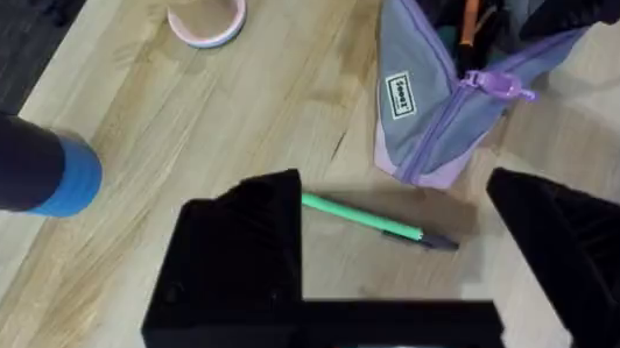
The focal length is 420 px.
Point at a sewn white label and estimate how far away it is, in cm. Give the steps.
Pixel: (399, 80)
Edge pixels: (396, 75), (405, 115)
Size in the image = sqrt((405 - 396)^2 + (115 - 75)^2) = 41 px
Actual size ≈ 3.4 cm
Distance = focal length * actual size / size in the image = 420 * 3.4 / 41 = 34.8 cm
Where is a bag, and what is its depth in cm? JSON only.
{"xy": [439, 107], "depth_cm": 31.7}
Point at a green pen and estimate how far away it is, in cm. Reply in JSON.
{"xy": [393, 228], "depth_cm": 36.8}
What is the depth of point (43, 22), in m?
1.438
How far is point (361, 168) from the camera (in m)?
0.391
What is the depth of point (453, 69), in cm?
31.1
